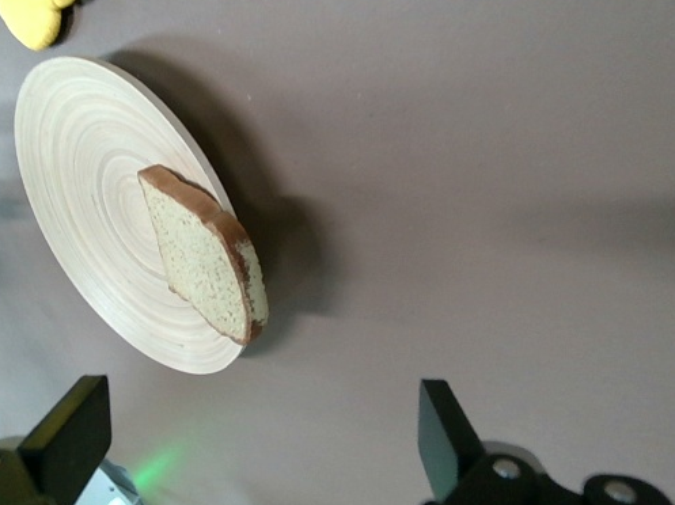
[request] From the camera's view, does the round light-wood plate at <90, 128> sit left or right of the gripper?
[reply] left
[request] Keeping the camera still, which direction would the bread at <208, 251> have to move to be centred left-to-right in the image? Answer left or right.
[reply] right
[request] On screen, relative to the round light-wood plate at <90, 128>, is the bread up or down?
[reply] down
